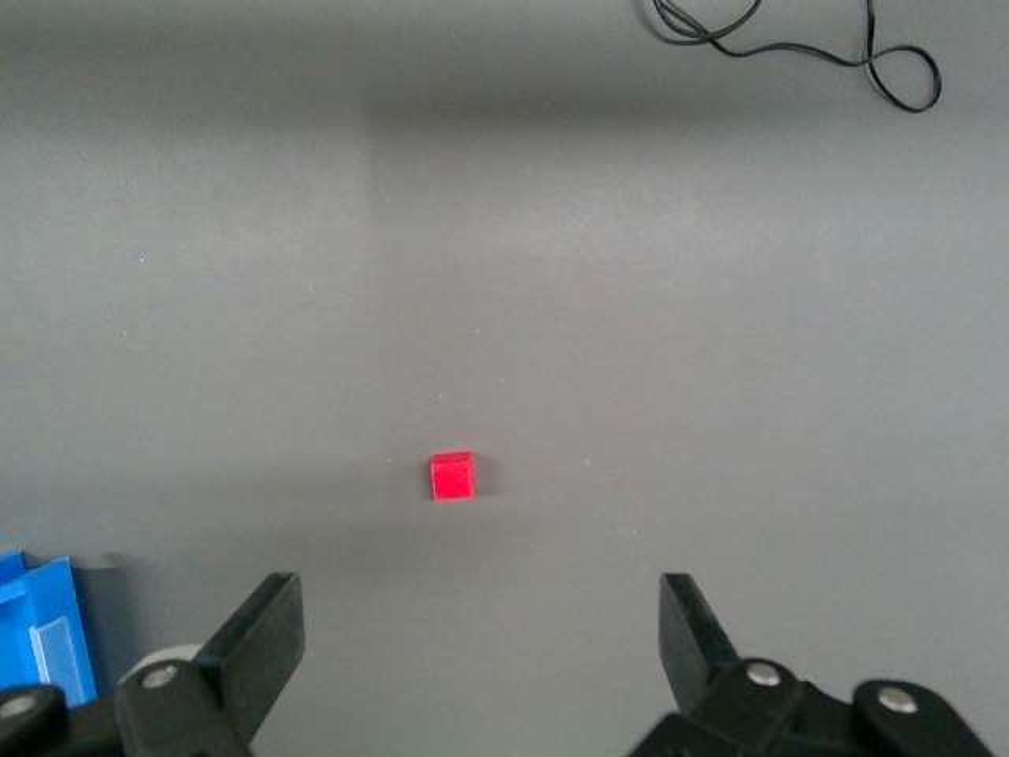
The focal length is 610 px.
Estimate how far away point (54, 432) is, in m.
0.58
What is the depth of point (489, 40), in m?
0.54
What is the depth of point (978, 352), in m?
0.60
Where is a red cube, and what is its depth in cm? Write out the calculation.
Location: (453, 481)
Endpoints: (450, 453), (454, 499)
Span in pixels = sqrt((454 - 450)**2 + (499 - 453)**2) = 46 px
Actual span ~ 4.3 cm
Distance from the camera = focal length * actual span / span in pixels = 610 * 4.3 / 46 = 57.0 cm
